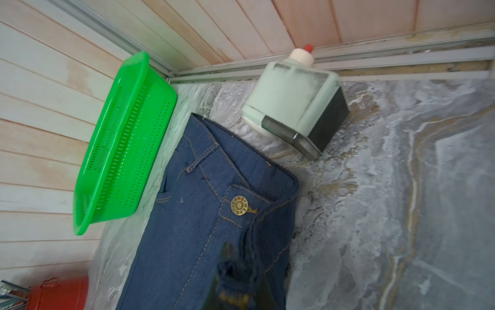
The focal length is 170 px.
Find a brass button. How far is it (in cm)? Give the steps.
Pixel: (239, 206)
Edge pixels: (232, 198), (246, 212)
Apparent size = √((246 − 232)² + (212 − 198)²) = 20 px
True size ≈ 2.3 cm
Depth = focal length × true size / apparent size = 170 × 2.3 / 20 = 19.5 cm
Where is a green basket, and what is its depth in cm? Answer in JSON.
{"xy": [141, 99], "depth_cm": 34.3}
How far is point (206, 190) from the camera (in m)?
0.252
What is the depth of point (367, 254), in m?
0.129
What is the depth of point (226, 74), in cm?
34.1
